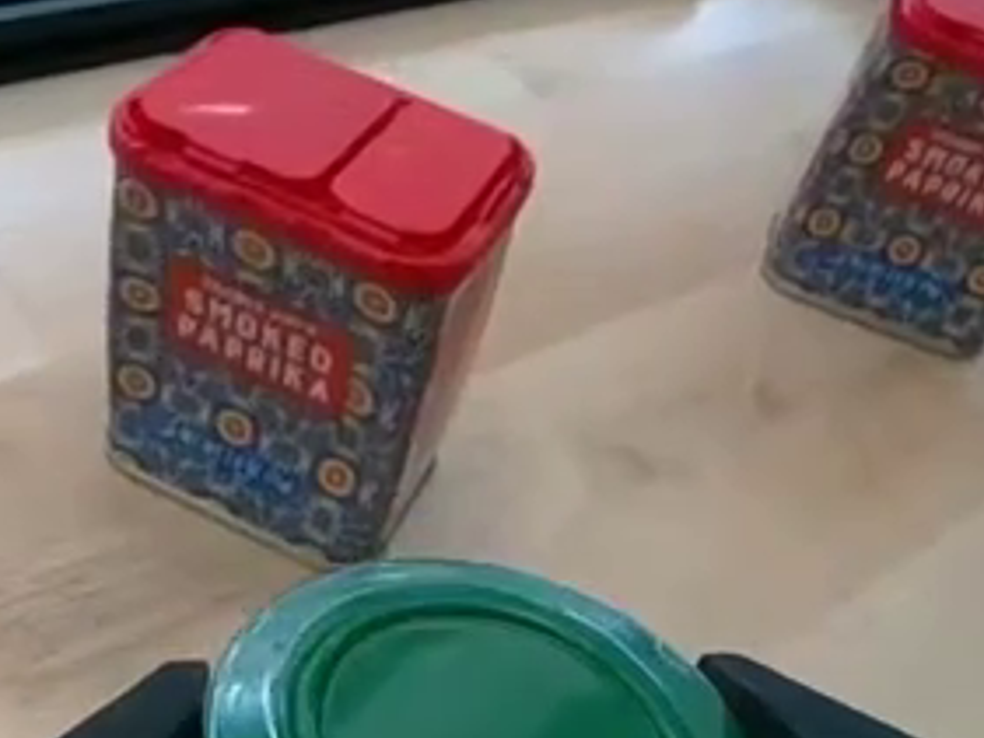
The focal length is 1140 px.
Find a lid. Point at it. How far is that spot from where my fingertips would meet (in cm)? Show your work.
Where the fingertips would meet: at (440, 720), depth ≈ 11.0 cm
Lid: at (306, 145), depth ≈ 18.3 cm
Forward = object depth - fingertip depth = 18.3 - 11.0 = 7.3 cm
Right of the fingertips ≈ -1.5 cm
Down from the fingertips ≈ -8.0 cm
Total distance = √(forward² + right² + down²) = √(7.3² + (-1.5)² + (-8.0)²) = 10.9 cm
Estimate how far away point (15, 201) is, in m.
0.292
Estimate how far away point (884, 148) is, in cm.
28.8
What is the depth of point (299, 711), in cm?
8.6
